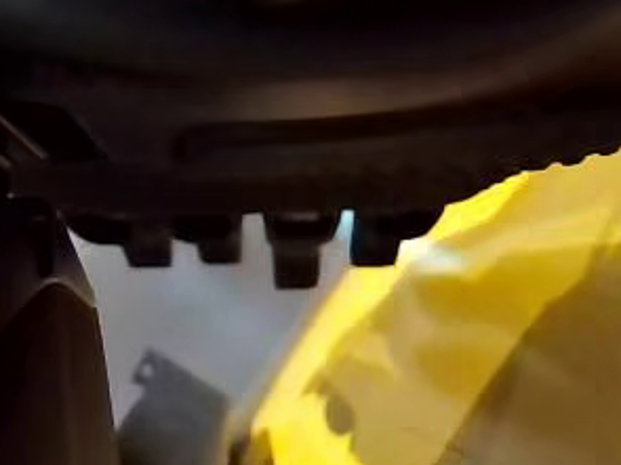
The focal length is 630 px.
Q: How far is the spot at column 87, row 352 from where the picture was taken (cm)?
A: Estimated at 6.7 centimetres.
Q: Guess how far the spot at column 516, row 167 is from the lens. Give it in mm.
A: 76 millimetres or so.
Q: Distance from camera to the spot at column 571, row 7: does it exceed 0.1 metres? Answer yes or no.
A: No
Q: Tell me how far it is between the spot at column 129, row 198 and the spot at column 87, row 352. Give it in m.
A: Straight line: 0.018 metres.
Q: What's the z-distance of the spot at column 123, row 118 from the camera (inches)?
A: Somewhere near 2.4 inches.
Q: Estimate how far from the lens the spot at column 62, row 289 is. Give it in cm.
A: The depth is 6.3 centimetres.
